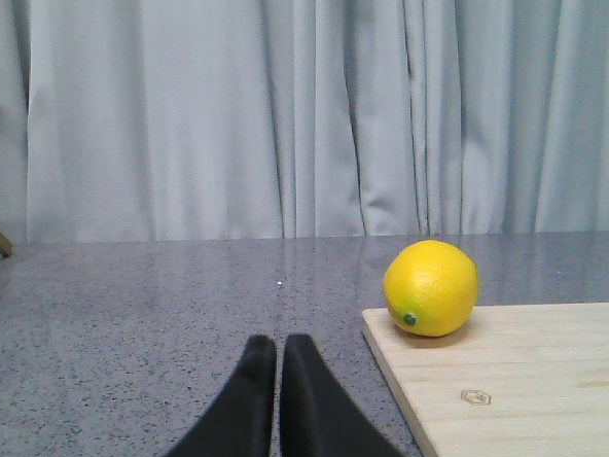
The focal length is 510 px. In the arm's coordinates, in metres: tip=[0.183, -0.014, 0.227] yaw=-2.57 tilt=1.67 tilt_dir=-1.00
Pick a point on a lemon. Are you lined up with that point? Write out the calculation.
Lemon: pixel (431, 287)
Where the gripper would land, going straight down: below the picture
Gap right in the picture ≈ 0.110 m
Gap up in the picture ≈ 0.222 m
Picture right, in the arm's axes = (cos(yaw), sin(yaw)) = (cos(-2.57), sin(-2.57)) = (-0.841, -0.541)
Picture up, in the arm's axes = (-sin(yaw), cos(yaw)) = (0.541, -0.841)
Move = gap right · picture right + gap up · picture up = 0.110 · (-0.841, -0.541) + 0.222 · (0.541, -0.841) = (0.028, -0.246) m
Goal = tip + move = (0.183, -0.014) + (0.028, -0.246) = (0.211, -0.260) m
Distance to move = √(0.028² + (-0.246)²) = 0.248 m
Lined up (within 0.02 m)? 0.248 ≥ 0.02, so no
